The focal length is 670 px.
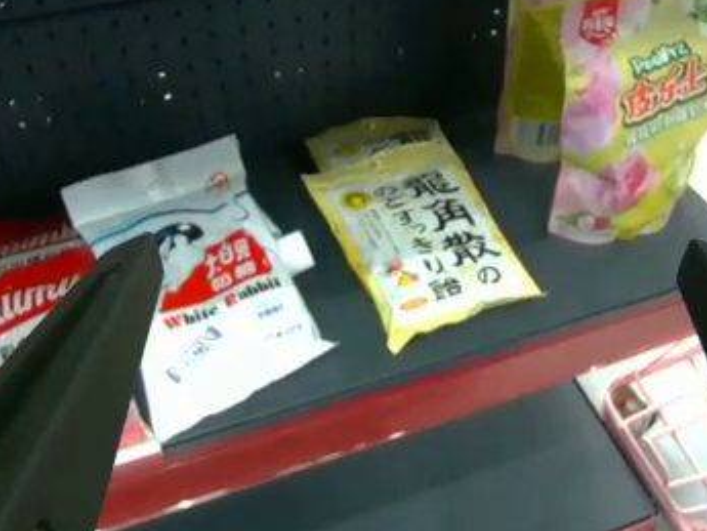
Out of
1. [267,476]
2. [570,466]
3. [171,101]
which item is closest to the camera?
[267,476]

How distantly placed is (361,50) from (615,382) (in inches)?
22.84

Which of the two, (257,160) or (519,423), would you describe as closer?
(257,160)

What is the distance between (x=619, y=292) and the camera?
53.8cm

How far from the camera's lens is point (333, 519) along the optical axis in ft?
2.587

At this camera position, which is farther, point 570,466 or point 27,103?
point 570,466

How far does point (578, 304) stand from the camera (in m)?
0.529

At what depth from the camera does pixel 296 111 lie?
641mm

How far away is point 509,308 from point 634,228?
14.3 centimetres

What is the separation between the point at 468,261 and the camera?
529 millimetres

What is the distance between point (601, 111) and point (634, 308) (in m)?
0.158

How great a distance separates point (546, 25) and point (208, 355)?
0.376 metres

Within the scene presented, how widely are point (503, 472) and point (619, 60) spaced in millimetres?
530

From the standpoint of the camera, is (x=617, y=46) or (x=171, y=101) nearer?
(x=617, y=46)

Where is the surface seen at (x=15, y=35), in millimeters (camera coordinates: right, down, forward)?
(-251, -170, 512)

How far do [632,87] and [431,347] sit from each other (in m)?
0.242

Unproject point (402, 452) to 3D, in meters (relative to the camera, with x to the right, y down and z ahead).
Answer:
(0.063, 0.239, 0.848)

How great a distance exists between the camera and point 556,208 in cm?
56.2

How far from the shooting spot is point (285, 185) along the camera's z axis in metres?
0.618

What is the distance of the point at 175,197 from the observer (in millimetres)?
540

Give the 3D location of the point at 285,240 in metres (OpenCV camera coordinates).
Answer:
(-0.053, -0.018, 0.535)

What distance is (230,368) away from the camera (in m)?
0.464

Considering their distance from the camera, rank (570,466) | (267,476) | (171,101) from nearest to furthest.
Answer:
(267,476)
(171,101)
(570,466)
